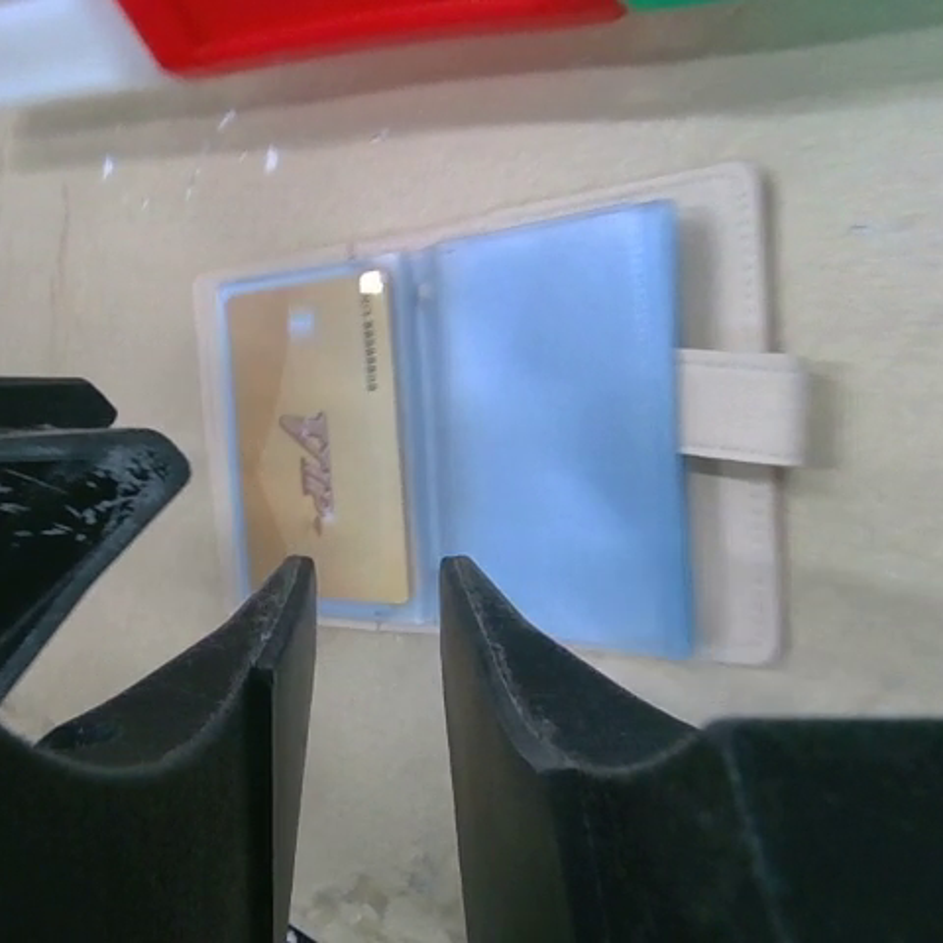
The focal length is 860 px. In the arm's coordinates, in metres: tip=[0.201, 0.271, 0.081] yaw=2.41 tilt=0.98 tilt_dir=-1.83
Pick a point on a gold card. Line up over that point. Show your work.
Gold card: at (315, 364)
Going straight down, the gripper lands at: (520, 538)
Offset right in the picture ≈ -0.066 m
Offset up in the picture ≈ 0.043 m
Picture right, in the arm's axes = (cos(yaw), sin(yaw)) = (cos(2.41), sin(2.41)) = (-0.744, 0.668)
Picture up, in the arm's axes = (-sin(yaw), cos(yaw)) = (-0.668, -0.744)
Move = offset right × picture right + offset up × picture up = -0.066 × (-0.744, 0.668) + 0.043 × (-0.668, -0.744) = (0.020, -0.076) m
Goal = tip + move = (0.201, 0.271) + (0.020, -0.076) = (0.221, 0.195) m
Length of the move = √(0.020² + (-0.076)²) = 0.079 m
Lined up before moving (within 0.02 m)? 0.079 ≥ 0.02, so no
